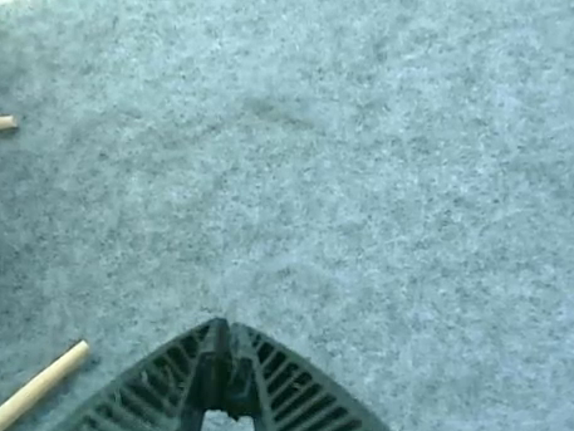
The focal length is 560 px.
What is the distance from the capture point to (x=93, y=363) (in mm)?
162

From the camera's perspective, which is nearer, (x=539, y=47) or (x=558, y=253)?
(x=558, y=253)

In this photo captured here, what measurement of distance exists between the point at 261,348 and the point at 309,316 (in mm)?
53

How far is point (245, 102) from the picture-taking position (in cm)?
20.0

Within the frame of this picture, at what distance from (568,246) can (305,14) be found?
123 millimetres

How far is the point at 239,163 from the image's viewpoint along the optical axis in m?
0.189

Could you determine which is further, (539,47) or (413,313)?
(539,47)

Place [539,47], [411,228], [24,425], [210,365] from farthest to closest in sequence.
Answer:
[539,47]
[411,228]
[24,425]
[210,365]

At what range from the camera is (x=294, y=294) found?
17.0 centimetres

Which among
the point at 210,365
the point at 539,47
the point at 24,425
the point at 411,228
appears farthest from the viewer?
the point at 539,47

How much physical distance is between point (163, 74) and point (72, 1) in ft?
0.176

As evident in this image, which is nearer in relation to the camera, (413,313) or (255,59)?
(413,313)

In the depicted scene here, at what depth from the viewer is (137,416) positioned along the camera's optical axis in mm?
94

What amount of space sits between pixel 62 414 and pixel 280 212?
8.7 cm

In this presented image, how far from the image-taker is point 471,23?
0.699 feet

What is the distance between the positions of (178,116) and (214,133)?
0.015 metres

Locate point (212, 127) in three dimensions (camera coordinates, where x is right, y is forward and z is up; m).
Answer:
(-0.026, 0.195, 0.030)

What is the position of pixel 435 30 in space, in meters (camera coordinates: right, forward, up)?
(0.054, 0.212, 0.068)

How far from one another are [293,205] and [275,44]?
6.6 centimetres

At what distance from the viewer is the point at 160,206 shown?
18.3 cm

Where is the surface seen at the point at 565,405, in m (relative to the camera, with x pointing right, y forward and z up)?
(0.075, 0.156, -0.051)

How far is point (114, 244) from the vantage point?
178 mm

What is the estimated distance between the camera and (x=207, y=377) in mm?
111
